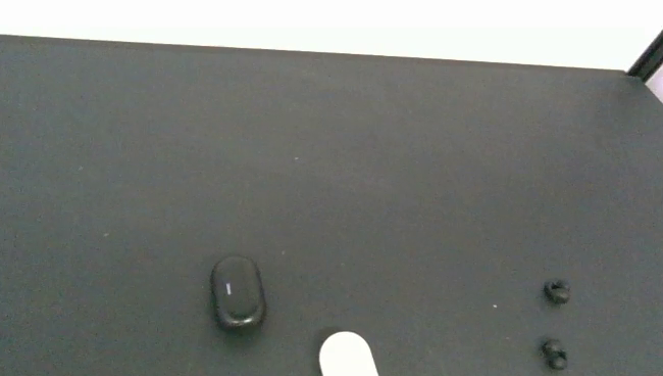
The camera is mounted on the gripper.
So how far away from us is the spot at (582, 61) in this picture? (Unit: cm) Answer in a sentence. Answer: The camera is 75.0 cm from the spot at (582, 61).
How far is the spot at (582, 61) from the spot at (115, 48)? (Unit: cm) Tell me briefly. Answer: Best guess: 73.0 cm.
How far away from the viewer does the spot at (115, 48) sit? (Unit: cm) Tell me briefly. Answer: Somewhere near 54.2 cm.
If you stretched a string from the spot at (81, 64) straight to the spot at (620, 293), how long would it be? (Unit: cm) Tell me briefly. Answer: Just about 63.9 cm.
